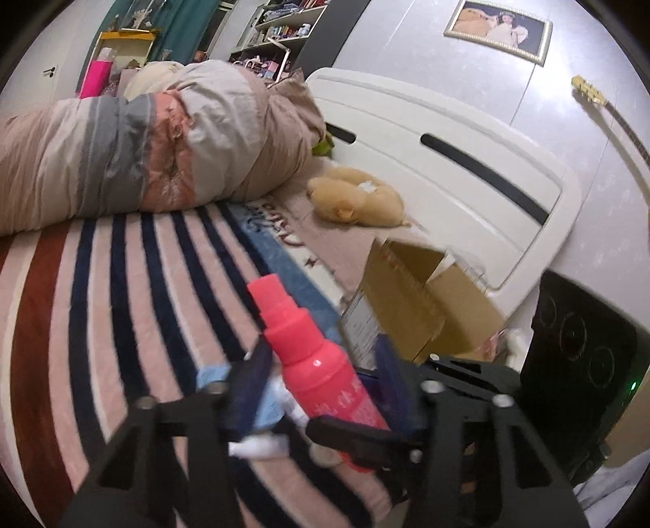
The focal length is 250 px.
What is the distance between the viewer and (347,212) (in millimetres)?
551

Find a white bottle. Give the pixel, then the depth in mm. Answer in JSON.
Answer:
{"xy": [260, 446], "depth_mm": 195}

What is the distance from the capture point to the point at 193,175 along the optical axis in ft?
1.439

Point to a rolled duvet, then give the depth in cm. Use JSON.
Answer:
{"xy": [142, 142], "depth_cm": 32.7}

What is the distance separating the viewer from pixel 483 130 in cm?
61.9

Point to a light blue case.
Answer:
(211, 375)

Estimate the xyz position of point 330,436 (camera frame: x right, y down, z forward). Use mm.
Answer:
(2, 69, 90)

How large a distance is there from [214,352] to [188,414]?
0.243m

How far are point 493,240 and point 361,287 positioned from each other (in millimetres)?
580

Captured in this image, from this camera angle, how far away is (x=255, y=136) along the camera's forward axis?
1.495ft

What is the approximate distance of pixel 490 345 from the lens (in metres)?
0.541

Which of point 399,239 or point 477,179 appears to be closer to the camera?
point 399,239

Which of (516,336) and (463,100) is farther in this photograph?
(463,100)

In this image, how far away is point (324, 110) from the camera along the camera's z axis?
107.2cm

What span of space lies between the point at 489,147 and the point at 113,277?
3.388 ft

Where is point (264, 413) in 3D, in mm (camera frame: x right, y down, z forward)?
(-62, 144, 225)

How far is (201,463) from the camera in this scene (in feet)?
0.148

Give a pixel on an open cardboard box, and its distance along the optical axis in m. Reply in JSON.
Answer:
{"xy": [410, 300], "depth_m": 0.272}

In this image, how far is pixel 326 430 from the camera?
0.297ft

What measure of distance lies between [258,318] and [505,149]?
87.2 cm

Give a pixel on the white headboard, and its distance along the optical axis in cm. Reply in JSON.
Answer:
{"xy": [447, 162], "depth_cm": 72.6}

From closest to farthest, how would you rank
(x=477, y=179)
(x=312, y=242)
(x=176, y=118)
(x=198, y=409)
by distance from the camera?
(x=198, y=409) < (x=176, y=118) < (x=312, y=242) < (x=477, y=179)

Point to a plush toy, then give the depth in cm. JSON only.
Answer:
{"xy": [358, 199], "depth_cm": 56.9}
